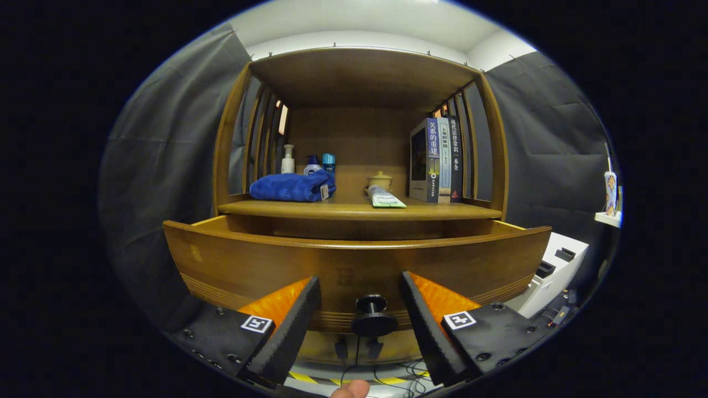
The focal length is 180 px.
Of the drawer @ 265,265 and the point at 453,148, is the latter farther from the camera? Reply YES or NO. YES.
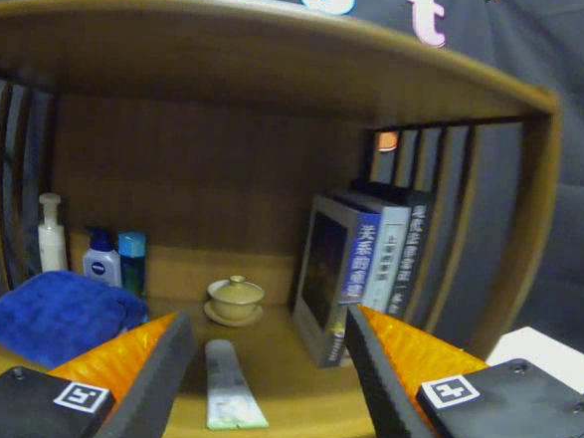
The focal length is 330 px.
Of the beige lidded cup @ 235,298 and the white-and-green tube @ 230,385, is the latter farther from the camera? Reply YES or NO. NO.
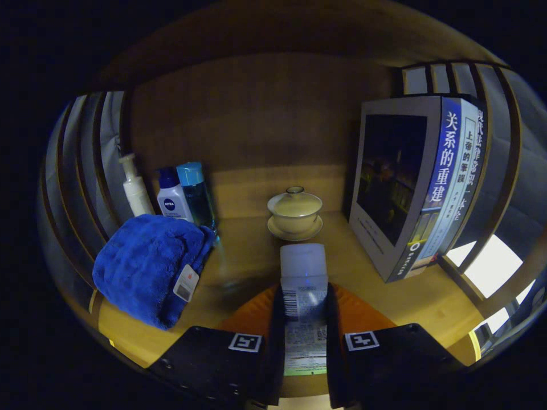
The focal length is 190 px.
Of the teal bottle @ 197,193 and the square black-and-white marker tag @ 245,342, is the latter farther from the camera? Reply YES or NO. NO.
